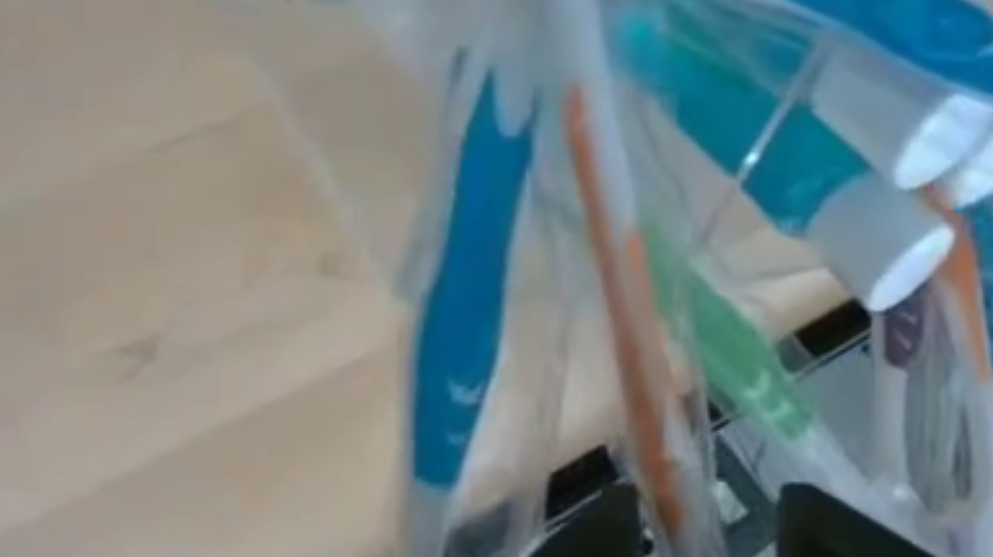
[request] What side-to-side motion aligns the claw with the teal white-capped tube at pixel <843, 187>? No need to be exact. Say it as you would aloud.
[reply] Right by three centimetres
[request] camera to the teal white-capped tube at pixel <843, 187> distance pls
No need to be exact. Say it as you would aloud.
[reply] Fourteen centimetres
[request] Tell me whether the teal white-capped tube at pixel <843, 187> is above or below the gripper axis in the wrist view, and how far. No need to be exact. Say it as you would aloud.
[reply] Up by three centimetres
